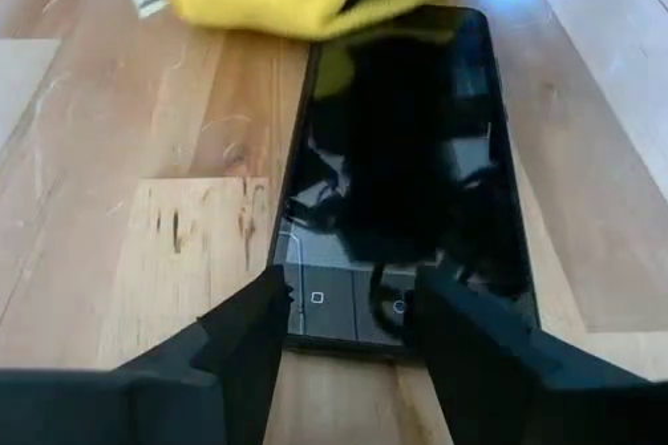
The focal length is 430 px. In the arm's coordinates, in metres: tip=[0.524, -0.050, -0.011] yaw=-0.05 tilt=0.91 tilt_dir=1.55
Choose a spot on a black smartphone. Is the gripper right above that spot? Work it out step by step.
Black smartphone: pixel (397, 205)
Spot straight below the gripper: (348, 319)
Error right in the image ~ 0.020 m
Error up in the image ~ 0.042 m
Image right, in the arm's axes = (cos(yaw), sin(yaw)) = (cos(-0.05), sin(-0.05)) = (0.999, -0.050)
Image up, in the arm's axes = (-sin(yaw), cos(yaw)) = (0.050, 0.999)
Move = error right * image right + error up * image up = 0.020 * (0.999, -0.050) + 0.042 * (0.050, 0.999) = (0.022, 0.041) m
New position = tip + move = (0.524, -0.050) + (0.022, 0.041) = (0.546, -0.009) m
Distance to move = sqrt(0.022**2 + 0.041**2) = 0.047 m
Lined up (within 0.02 m)? 0.047 >= 0.02, so no
